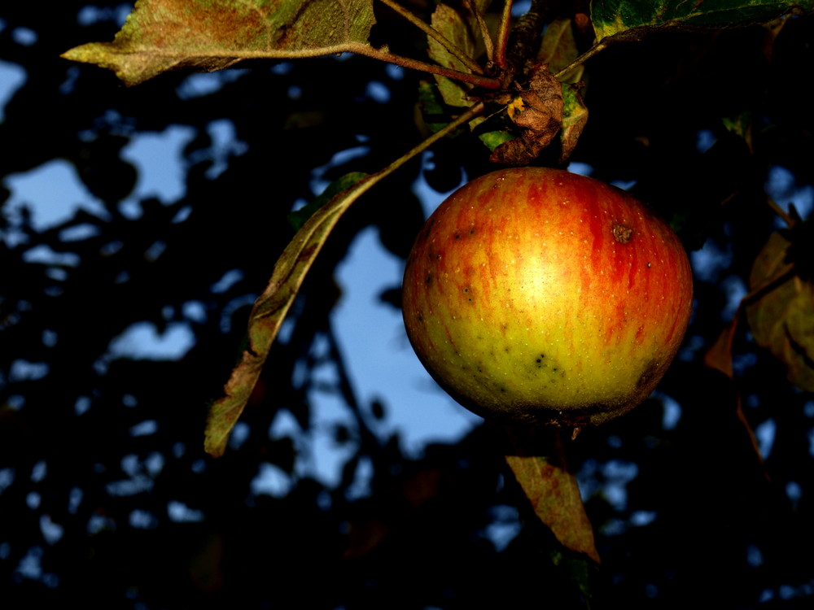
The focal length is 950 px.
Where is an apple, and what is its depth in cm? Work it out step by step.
Pixel: (546, 297)
Edge pixels: (404, 280), (688, 316)
Size in pixels = √((688 - 404)² + (316 - 280)²) = 286 px
Actual size ≈ 6.8 cm
Distance from the camera = focal length · actual size / size in pixels = 950 · 6.8 / 286 = 22.6 cm
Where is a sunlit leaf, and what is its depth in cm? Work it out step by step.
Pixel: (290, 287)
Edge pixels: (204, 446), (475, 106)
Size in pixels = √((475 - 204)² + (446 - 106)²) = 435 px
Actual size ≈ 10.8 cm
Distance from the camera = focal length · actual size / size in pixels = 950 · 10.8 / 435 = 23.6 cm
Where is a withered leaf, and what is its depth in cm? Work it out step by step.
Pixel: (533, 119)
Edge pixels: (513, 165), (553, 75)
Size in pixels = √((553 - 513)² + (165 - 75)²) = 98 px
Actual size ≈ 2.3 cm
Distance from the camera = focal length · actual size / size in pixels = 950 · 2.3 / 98 = 22.3 cm
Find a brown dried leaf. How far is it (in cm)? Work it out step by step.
Pixel: (553, 494)
Edge pixels: (514, 430), (597, 562)
Size in pixels = √((597 - 514)² + (562 - 430)²) = 156 px
Actual size ≈ 4.7 cm
Distance from the camera = focal length · actual size / size in pixels = 950 · 4.7 / 156 = 28.6 cm
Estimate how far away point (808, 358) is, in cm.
33.0
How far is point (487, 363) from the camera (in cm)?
22.5
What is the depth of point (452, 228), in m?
0.230
